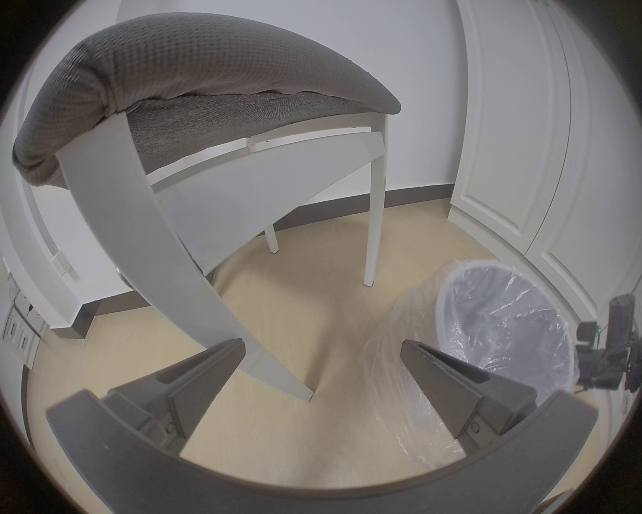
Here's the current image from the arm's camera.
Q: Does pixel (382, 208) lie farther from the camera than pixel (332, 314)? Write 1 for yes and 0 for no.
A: 0
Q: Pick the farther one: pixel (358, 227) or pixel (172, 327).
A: Pixel (358, 227).
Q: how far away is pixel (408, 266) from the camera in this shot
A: 52.7 centimeters.
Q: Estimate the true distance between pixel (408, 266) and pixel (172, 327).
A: 78.3 centimeters.
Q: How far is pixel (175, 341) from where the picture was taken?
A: 38.1 centimeters.
